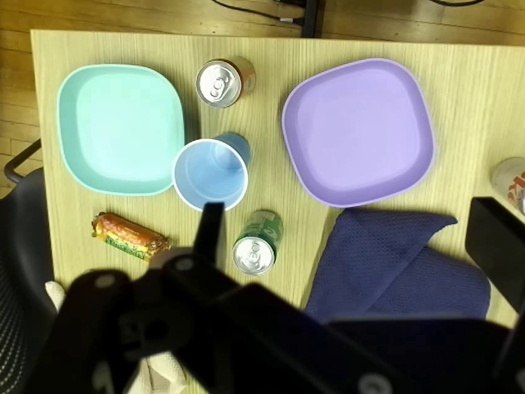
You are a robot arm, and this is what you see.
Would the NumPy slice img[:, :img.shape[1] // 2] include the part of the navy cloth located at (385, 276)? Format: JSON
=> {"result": "no"}
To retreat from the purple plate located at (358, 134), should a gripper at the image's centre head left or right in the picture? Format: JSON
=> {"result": "left"}
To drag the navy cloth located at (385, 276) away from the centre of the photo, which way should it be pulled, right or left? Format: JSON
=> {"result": "right"}
